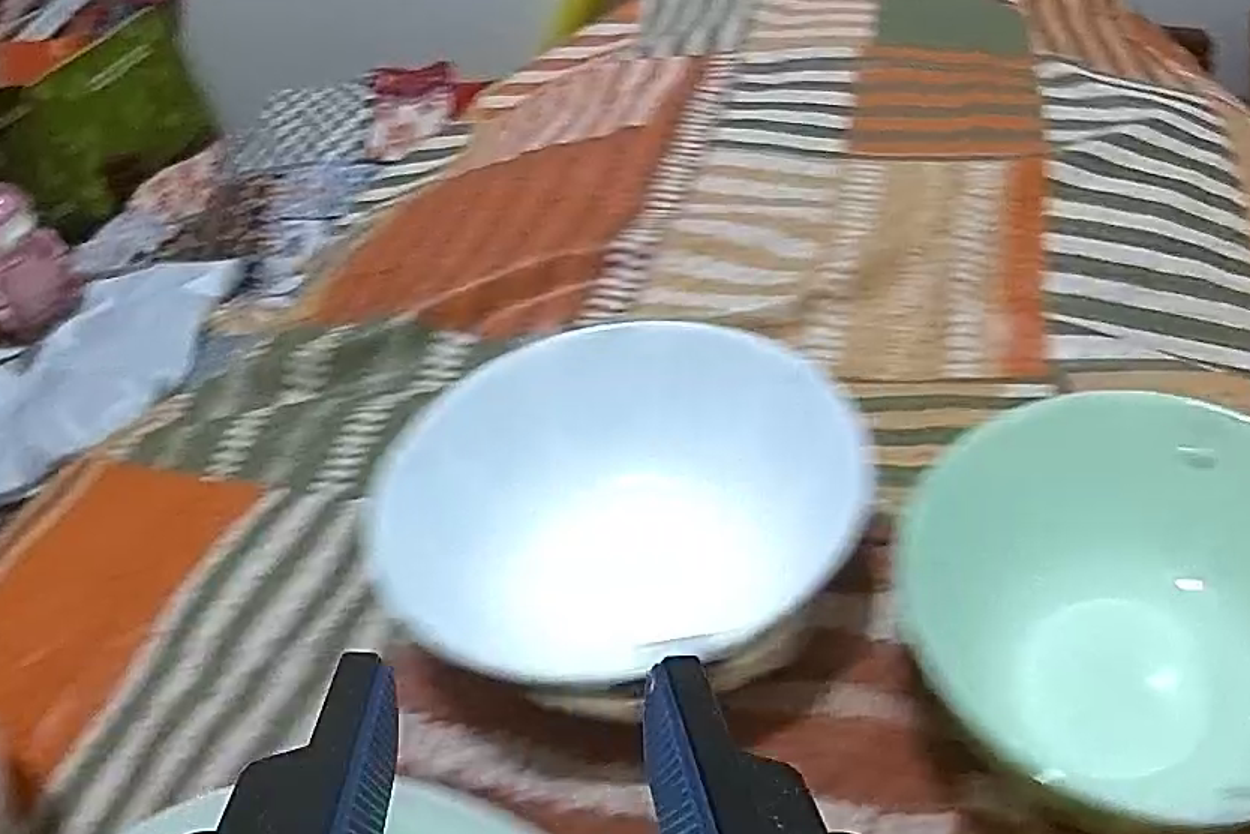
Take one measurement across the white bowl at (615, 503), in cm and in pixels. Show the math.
True size ≈ 14.4 cm
Edges: (368, 574), (867, 433)
Size in pixels = sqrt((867 - 368)^2 + (574 - 433)^2) = 519 px
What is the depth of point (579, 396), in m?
0.314
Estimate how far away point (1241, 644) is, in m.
0.198
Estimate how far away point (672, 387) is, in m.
0.306
